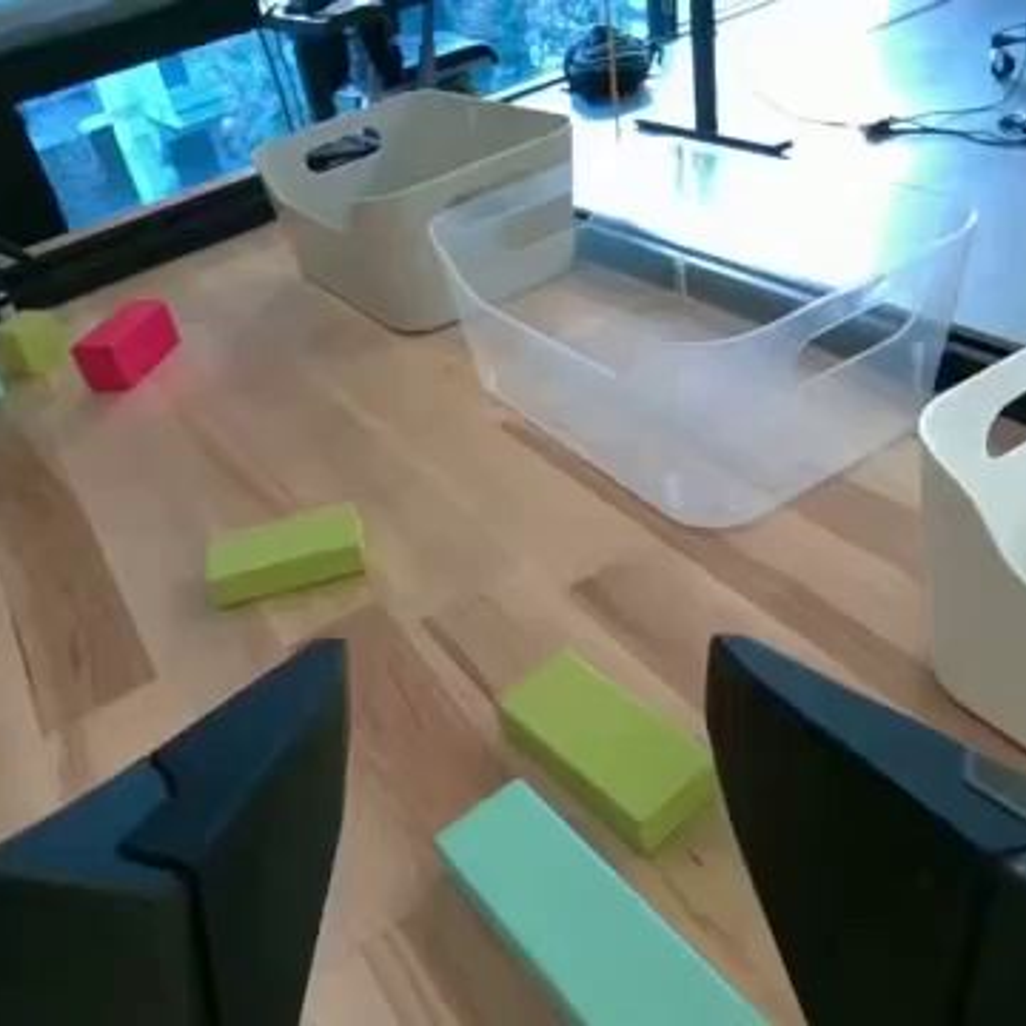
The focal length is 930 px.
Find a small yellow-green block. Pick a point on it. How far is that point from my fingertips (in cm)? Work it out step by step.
Where the fingertips would meet: at (540, 671), depth ≈ 10.9 cm
Small yellow-green block: at (292, 554), depth ≈ 35.7 cm
Ahead = object depth - fingertip depth = 35.7 - 10.9 = 24.8 cm
Right of the fingertips ≈ -7.2 cm
Down from the fingertips ≈ -0.3 cm
Straight-line distance = √(ahead² + right² + down²) = √(24.8² + (-7.2)² + (-0.3)²) = 25.8 cm
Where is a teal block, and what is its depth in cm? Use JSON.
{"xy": [619, 967], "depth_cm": 20.7}
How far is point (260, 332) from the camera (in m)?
0.57
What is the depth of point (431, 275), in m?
0.50
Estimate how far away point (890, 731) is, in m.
0.08
